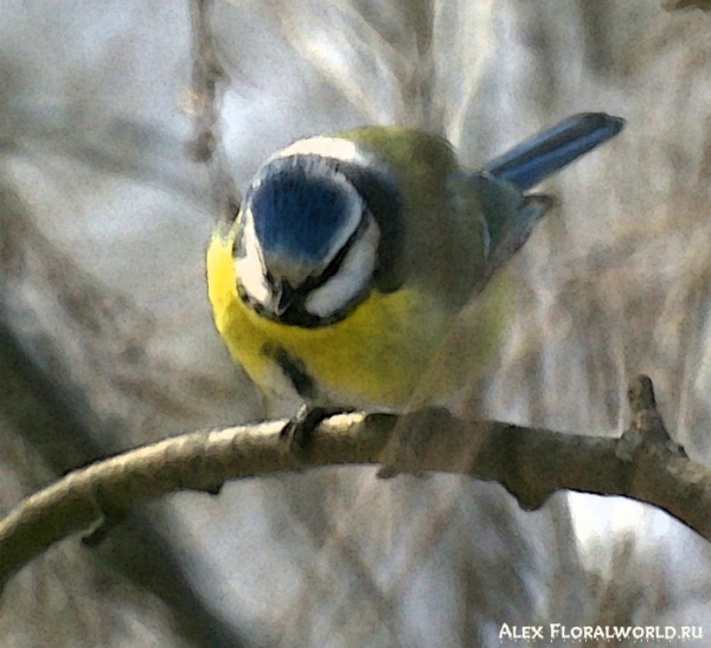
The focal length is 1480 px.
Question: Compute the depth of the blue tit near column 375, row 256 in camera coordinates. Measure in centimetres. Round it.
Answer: The depth is 30 centimetres.

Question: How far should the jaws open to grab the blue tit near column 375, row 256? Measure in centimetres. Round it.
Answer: About 6 centimetres across.

